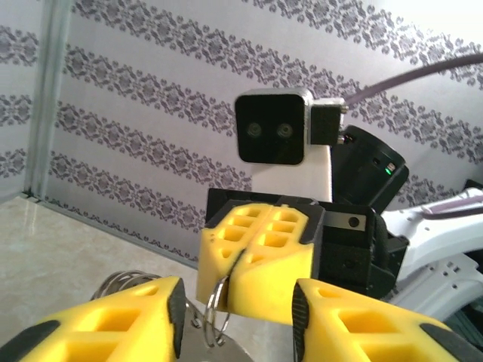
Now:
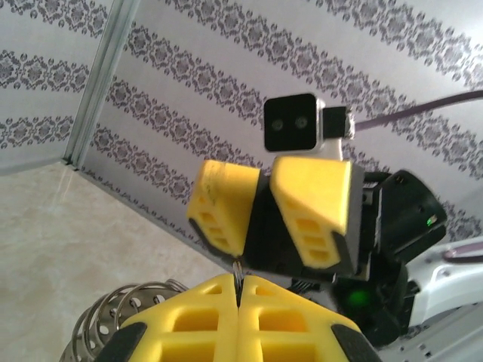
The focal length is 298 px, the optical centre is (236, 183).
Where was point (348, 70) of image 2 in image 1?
[284, 59]
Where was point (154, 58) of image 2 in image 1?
[95, 77]
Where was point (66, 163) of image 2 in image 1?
[27, 196]
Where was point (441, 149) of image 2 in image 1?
[385, 120]
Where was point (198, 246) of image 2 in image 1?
[174, 254]
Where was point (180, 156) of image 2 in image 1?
[140, 169]
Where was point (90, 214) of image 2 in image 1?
[56, 244]
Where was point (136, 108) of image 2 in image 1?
[88, 129]
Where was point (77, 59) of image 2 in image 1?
[15, 90]
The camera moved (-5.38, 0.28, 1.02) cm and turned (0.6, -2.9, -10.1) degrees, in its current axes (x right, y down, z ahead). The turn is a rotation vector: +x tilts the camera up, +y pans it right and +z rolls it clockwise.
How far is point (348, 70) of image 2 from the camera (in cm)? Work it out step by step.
Same point in image 1: (284, 59)
Lens distortion: small
Without the rotation = (284, 59) rotated by (-0.6, 2.9, 10.1) degrees = (320, 73)
Shift in x = 320 - 348 = -28 px
Pixels from centre = 320 - 236 = 84 px
Depth = (focal length * move right - pixels from centre * move ahead) / shift = (298 * (-5.38) - 84 * 1.02) / (-28) = (-1603.24 - 85.68) / (-28) = -1688.92 / (-28) = 60.3 cm
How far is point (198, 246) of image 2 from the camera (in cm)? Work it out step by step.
Same point in image 1: (174, 254)
Lens distortion: small
Without the rotation = (174, 254) rotated by (-0.6, 2.9, 10.1) degrees = (178, 246)
Shift in x = 178 - 198 = -20 px
Pixels from centre = 178 - 236 = -58 px
Depth = (focal length * move right - pixels from centre * move ahead) / shift = (298 * (-5.38) - (-58) * 1.02) / (-20) = (-1603.24 - (-59.16)) / (-20) = -1544.08 / (-20) = 77.2 cm
